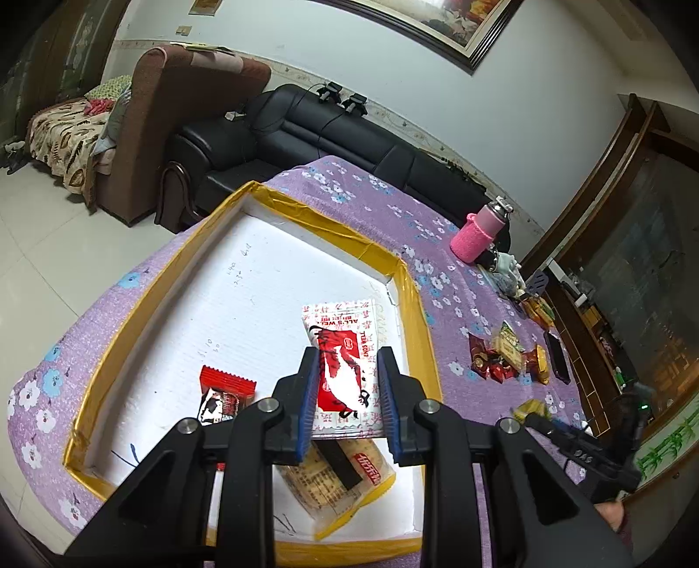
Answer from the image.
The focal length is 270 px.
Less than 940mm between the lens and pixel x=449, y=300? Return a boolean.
True
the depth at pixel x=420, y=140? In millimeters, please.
1507mm.
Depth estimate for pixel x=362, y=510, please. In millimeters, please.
138mm.
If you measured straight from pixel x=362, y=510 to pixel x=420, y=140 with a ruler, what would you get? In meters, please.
1.827m.
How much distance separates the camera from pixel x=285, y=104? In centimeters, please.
126.2cm.
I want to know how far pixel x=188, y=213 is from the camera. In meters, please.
1.111m.
